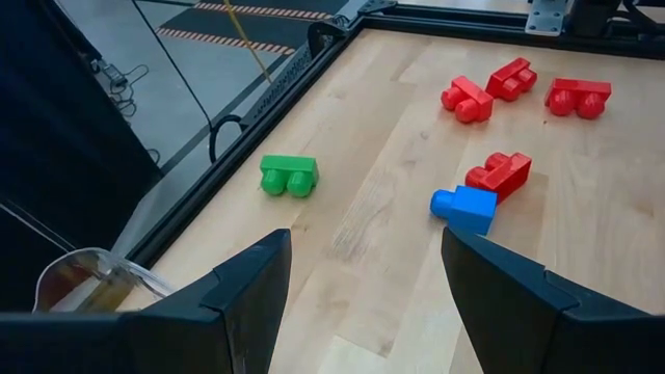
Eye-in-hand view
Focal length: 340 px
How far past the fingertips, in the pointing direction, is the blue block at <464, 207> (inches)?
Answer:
7.9
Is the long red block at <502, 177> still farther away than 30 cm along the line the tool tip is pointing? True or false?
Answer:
false
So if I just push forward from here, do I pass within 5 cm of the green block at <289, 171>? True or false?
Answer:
false
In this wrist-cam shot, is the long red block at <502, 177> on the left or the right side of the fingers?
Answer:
right
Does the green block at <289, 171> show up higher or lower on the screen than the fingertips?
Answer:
higher
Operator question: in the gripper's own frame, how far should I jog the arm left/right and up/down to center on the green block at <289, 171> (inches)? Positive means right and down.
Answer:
[-2.5, 2.2]
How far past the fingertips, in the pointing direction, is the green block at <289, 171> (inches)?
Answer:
10.7
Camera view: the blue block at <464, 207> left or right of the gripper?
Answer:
right
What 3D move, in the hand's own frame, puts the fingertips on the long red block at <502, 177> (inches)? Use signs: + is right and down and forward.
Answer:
[6.2, 1.9, 9.0]
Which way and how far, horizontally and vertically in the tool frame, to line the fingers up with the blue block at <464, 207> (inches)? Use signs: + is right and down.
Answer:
[4.5, 2.7]
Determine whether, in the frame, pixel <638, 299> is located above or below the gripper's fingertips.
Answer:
below
